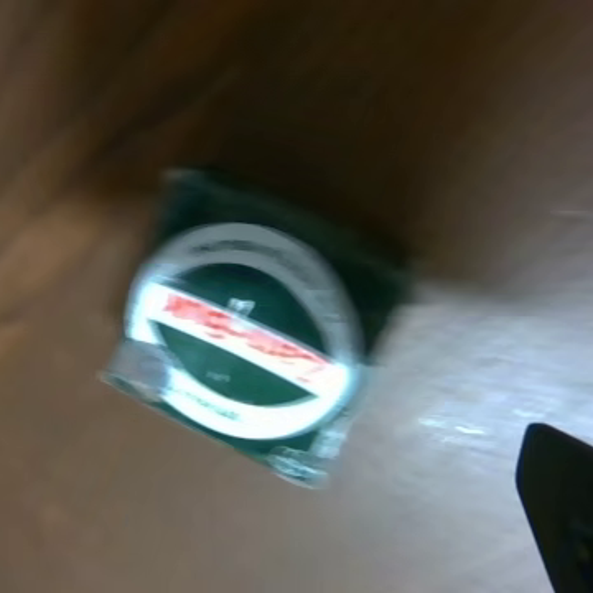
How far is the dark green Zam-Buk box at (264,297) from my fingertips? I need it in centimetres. 4.7 centimetres
